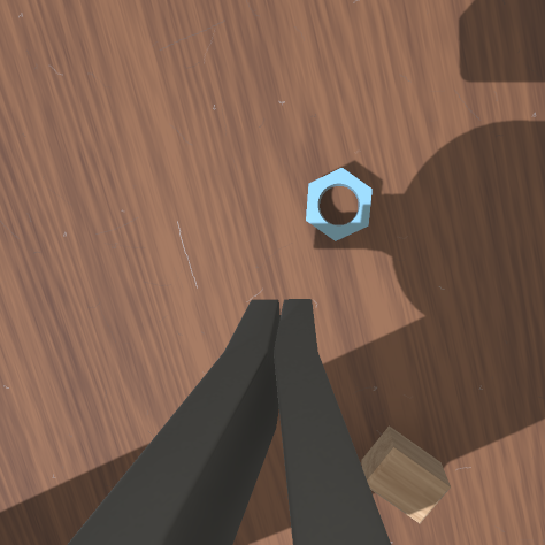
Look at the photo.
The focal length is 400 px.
<question>How long is a straight line from the fingertips to the nut?
A. 27.5 cm
B. 18.3 cm
C. 8.1 cm
D. 12.2 cm</question>
<answer>C</answer>
<question>my fingertips and the block, less than 20 cm apart?
A. Yes
B. No</question>
<answer>A</answer>
<question>Must the jaws be moved left so they line up with pixel (x=401, y=228)?
A. No
B. Yes</question>
<answer>A</answer>
<question>How far do I need to slide sideways to line up with pixel (x=146, y=380)?
A. right 7.5 cm
B. left 7.5 cm</question>
<answer>B</answer>
<question>How much more forward travel do the fingers need to be level with pixel (x=401, y=228)?
A. 4.8 cm
B. 1.6 cm
C. 2.8 cm
D. 8.5 cm</question>
<answer>D</answer>
<question>In the approach direction, what's the distance between the fingertips and pixel (x=146, y=380)?
A. 12.9 cm
B. 6.4 cm</question>
<answer>B</answer>
<question>How much do the fingers need to go left or right to get in line with pixel (x=32, y=224)?
A. left 12.4 cm
B. right 12.4 cm</question>
<answer>A</answer>
